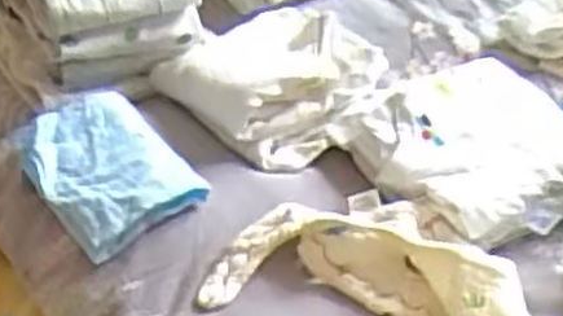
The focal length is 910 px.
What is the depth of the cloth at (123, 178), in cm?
62.1
